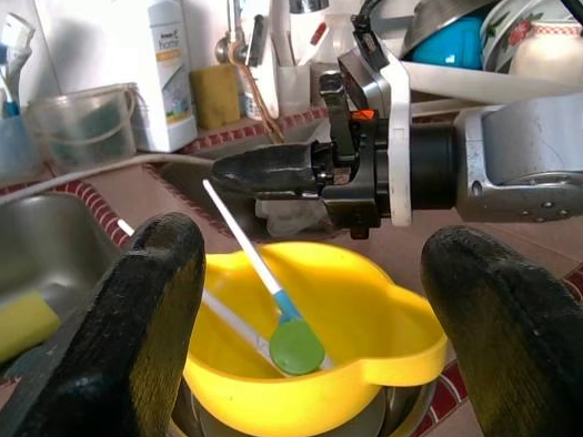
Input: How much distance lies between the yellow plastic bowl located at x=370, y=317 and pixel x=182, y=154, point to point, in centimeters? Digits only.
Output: 46.5
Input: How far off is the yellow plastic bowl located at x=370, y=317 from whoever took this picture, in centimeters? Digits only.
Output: 23.9
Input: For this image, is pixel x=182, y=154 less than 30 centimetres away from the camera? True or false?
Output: False
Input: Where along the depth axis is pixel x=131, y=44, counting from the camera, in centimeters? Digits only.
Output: 54.9
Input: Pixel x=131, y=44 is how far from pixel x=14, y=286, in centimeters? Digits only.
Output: 33.8
